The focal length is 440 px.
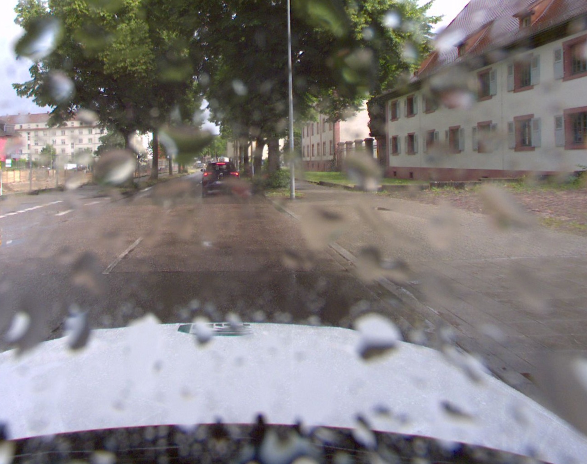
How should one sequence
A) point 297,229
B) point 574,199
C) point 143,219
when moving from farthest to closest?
point 574,199, point 143,219, point 297,229

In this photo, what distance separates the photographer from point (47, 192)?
811 inches

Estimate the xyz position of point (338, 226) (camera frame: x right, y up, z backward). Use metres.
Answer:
(0.87, 0.13, -9.83)

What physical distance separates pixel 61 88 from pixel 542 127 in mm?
24843

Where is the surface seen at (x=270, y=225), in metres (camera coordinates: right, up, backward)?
(-0.59, 0.15, -10.12)

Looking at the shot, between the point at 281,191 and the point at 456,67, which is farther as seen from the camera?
the point at 456,67

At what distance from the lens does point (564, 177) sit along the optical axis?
61.1 feet

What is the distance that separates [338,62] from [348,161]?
3242 cm

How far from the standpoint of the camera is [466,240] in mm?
8090

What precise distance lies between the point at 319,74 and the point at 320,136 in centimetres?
4537

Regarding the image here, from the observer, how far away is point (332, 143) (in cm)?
6080

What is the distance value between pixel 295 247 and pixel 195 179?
499 inches

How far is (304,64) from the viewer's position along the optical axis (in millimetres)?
20134

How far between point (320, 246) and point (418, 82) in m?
29.3

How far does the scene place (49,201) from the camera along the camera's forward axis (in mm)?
16280

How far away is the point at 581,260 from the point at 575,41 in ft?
58.4

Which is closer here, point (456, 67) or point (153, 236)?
point (153, 236)

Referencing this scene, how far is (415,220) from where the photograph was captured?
1043cm

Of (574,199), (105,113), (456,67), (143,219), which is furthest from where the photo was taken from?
(456,67)

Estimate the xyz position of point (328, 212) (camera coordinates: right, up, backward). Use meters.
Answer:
(0.83, 0.53, -12.33)

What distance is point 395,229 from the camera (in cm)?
945

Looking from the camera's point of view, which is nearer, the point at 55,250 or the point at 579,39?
the point at 55,250

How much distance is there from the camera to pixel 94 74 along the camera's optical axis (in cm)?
2181
